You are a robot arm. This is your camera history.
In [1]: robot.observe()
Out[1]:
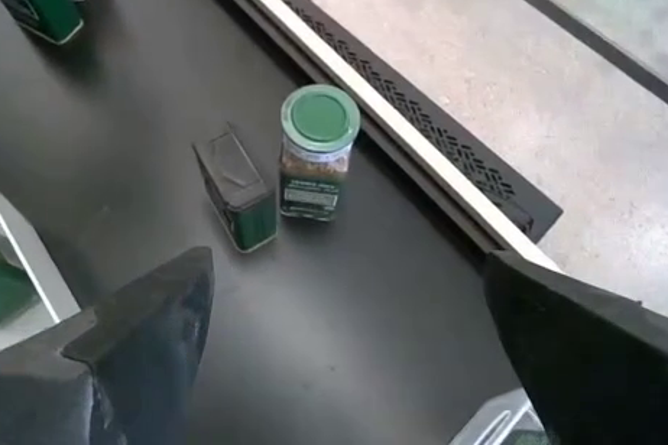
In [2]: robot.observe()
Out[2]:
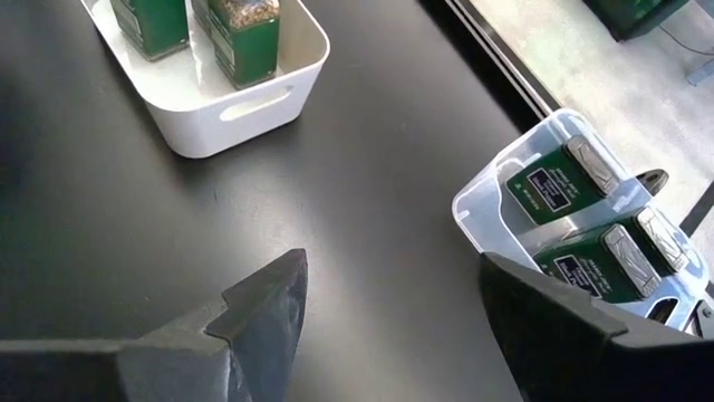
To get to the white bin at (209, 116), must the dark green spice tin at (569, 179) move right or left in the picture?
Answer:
left
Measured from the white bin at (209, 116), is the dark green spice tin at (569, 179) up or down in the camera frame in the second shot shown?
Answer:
down
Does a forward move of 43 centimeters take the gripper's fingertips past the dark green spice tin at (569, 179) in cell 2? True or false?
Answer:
true
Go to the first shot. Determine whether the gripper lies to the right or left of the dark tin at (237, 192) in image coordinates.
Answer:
right
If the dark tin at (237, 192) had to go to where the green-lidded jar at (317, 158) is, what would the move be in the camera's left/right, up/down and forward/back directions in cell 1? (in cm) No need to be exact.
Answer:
5 right, 2 up, 0 back
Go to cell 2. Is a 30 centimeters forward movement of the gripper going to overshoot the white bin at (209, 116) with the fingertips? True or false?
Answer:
true
